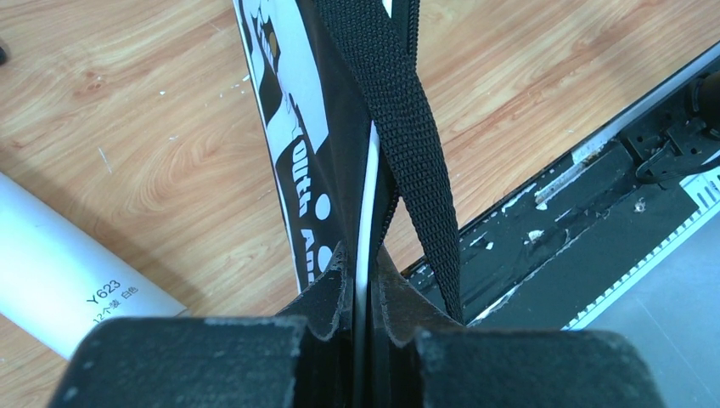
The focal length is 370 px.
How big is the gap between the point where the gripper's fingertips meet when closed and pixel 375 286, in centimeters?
5.2

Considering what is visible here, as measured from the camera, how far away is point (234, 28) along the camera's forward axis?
0.316m

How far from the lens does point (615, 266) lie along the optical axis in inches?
13.04

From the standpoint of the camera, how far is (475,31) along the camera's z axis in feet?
1.124

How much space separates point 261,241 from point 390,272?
8.35 inches

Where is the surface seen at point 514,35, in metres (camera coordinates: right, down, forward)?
(0.141, -0.164, 0.347)

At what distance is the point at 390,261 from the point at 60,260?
0.233 meters

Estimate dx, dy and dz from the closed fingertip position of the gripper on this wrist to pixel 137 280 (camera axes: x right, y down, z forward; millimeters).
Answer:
(-155, 32, 100)

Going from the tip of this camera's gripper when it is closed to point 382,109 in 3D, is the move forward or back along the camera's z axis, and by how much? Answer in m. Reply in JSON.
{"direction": "back", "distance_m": 0.043}

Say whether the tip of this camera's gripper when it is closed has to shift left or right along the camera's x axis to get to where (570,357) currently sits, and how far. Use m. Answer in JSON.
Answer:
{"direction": "right", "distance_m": 0.020}

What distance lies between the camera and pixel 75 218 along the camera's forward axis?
0.936 ft

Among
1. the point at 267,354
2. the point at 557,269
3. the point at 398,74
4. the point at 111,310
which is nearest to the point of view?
the point at 267,354

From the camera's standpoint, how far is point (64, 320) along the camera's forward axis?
0.220 metres

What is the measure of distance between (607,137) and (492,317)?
0.205 meters

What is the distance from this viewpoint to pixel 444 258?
4.38 inches

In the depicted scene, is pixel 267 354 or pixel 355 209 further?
pixel 355 209

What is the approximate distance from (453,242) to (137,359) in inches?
3.65

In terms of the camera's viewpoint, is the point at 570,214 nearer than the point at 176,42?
No

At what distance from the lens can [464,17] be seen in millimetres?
343

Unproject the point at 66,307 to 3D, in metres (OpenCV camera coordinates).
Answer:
(-0.183, 0.061, 0.222)

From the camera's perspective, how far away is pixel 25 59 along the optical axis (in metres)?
0.293

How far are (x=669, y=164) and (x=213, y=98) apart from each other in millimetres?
419

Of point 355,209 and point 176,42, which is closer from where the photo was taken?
point 355,209

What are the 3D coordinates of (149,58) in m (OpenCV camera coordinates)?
(-0.182, -0.125, 0.305)

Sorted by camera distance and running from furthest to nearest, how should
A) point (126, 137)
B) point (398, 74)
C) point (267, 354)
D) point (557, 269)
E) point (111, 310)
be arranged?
1. point (557, 269)
2. point (126, 137)
3. point (111, 310)
4. point (398, 74)
5. point (267, 354)

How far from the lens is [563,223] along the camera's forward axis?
1.091 feet

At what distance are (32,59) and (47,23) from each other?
0.108 feet
